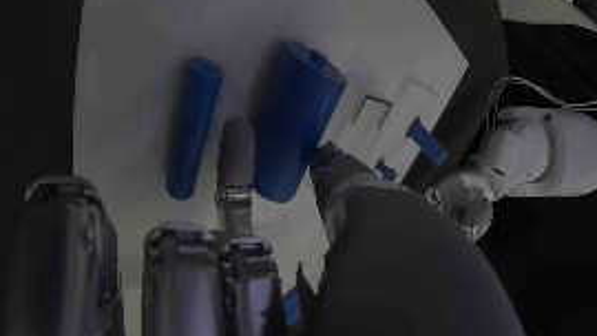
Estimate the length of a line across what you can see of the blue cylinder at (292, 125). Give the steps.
True size ≈ 2.9 cm
Opposite edges: (260, 110), (318, 137)
Size in the image = sqrt((318 - 260)^2 + (137 - 110)^2) = 64 px
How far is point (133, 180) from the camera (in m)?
0.122
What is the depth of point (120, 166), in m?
0.114
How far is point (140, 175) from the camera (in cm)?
12.4
